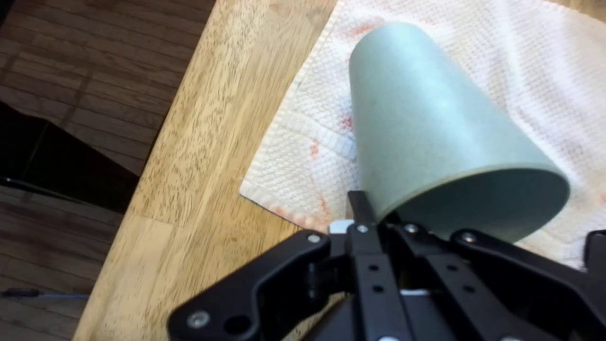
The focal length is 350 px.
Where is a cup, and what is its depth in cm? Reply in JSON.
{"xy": [440, 108], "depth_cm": 14.3}
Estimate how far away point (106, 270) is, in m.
0.233
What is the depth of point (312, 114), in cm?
26.0
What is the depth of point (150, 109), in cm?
121.1
